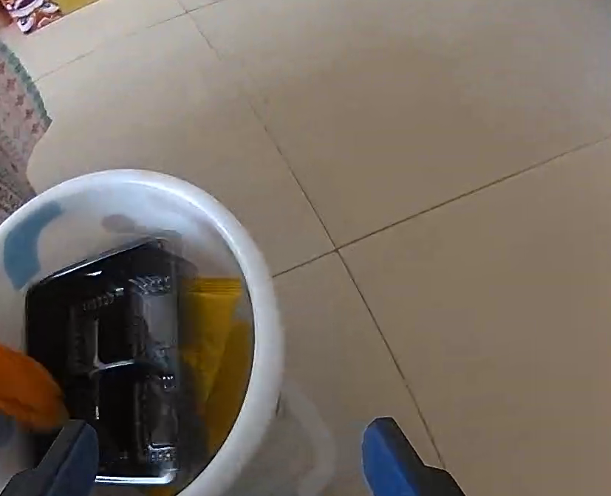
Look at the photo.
Compared with the point at 436,5, is the point at 67,173 closer to the camera? yes
Compared with the point at 145,102, is the point at 415,274 closer to the camera? yes
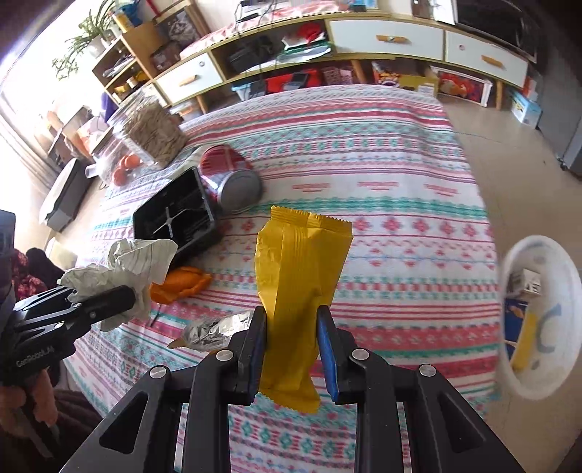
Compared with the point at 395,207, is the point at 123,286 closer to the camera? yes
Compared with the point at 449,104, is the point at 247,259 closer to the camera? yes
